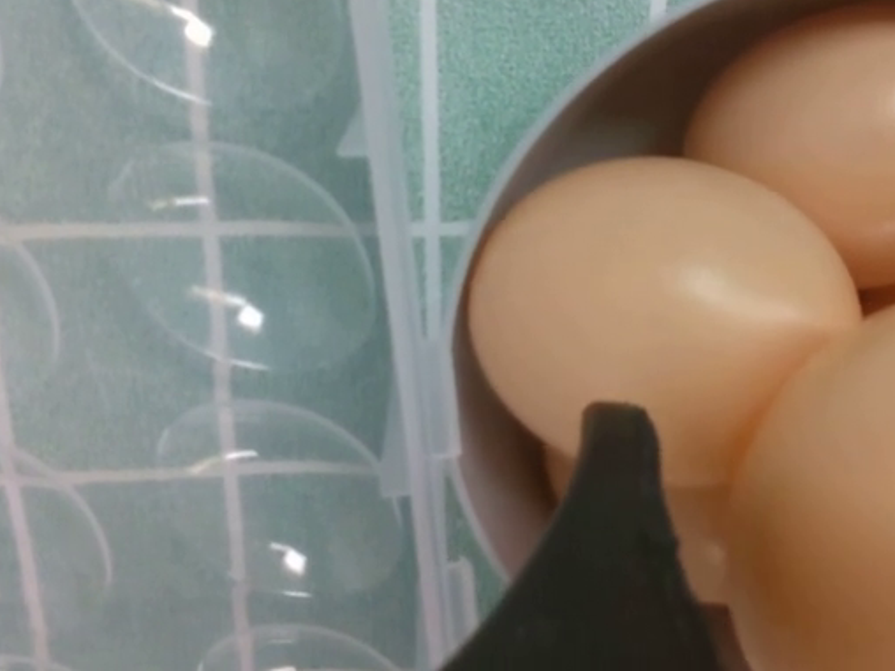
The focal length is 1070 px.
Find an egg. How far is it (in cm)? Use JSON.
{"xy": [661, 284], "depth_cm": 13.3}
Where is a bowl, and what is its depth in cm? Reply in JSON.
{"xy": [633, 106], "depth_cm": 17.5}
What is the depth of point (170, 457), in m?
0.199
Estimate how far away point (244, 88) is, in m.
0.179
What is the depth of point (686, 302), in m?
0.132
